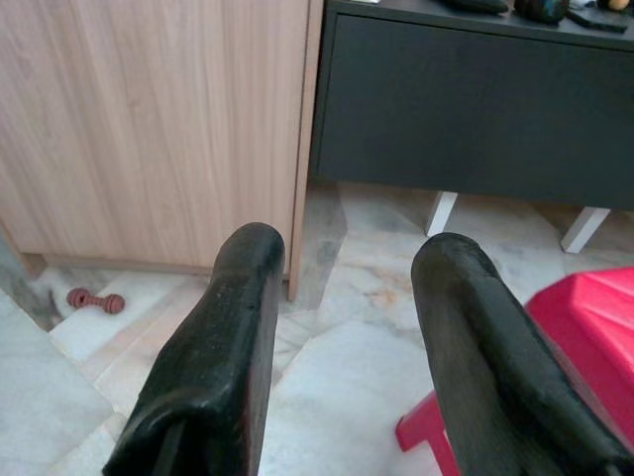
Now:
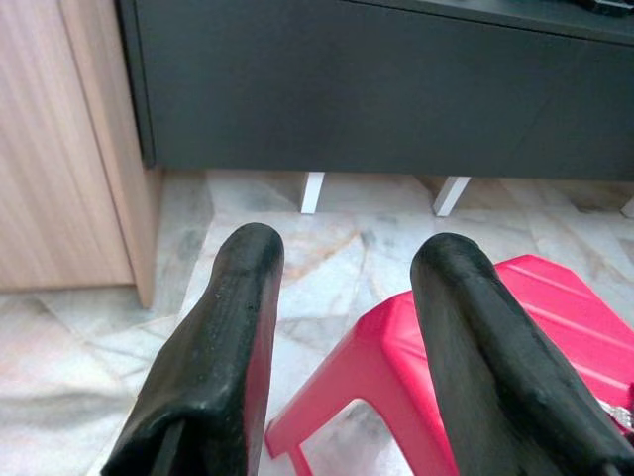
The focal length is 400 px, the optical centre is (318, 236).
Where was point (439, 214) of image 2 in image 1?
[568, 251]
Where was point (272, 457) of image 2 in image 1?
[405, 449]
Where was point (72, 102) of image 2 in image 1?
[291, 109]
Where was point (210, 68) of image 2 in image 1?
[379, 94]
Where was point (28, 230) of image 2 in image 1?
[224, 215]
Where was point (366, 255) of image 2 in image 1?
hidden
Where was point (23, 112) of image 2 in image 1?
[254, 116]
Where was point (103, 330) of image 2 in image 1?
hidden
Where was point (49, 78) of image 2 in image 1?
[281, 90]
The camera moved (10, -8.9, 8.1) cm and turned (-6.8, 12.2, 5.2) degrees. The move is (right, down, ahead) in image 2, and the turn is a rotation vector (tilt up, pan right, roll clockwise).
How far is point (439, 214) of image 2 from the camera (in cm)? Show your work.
Same point in image 1: (568, 251)
Lens distortion: small
Without the rotation = (568, 251) rotated by (6.8, -12.2, -5.2) degrees = (461, 187)
Parallax in y = 187 - 214 = -27 px
Pixels from centre = 187 - 236 = -49 px
Depth = (focal length * move down - pixels from centre * move ahead) / parallax = (400 * (-8.9) - (-49) * 8.1) / (-27) = (-3560 - (-396.9)) / (-27) = -3163.1 / (-27) = 117.2 cm
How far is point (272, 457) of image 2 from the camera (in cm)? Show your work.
Same point in image 1: (405, 449)
Lens distortion: small
Without the rotation = (405, 449) rotated by (6.8, -12.2, -5.2) degrees = (332, 383)
Parallax in y = 383 - 457 = -74 px
Pixels from centre = 383 - 236 = 147 px
Depth = (focal length * move down - pixels from centre * move ahead) / parallax = (400 * (-8.9) - 147 * 8.1) / (-74) = (-3560 - 1190.7) / (-74) = -4750.7 / (-74) = 64.2 cm
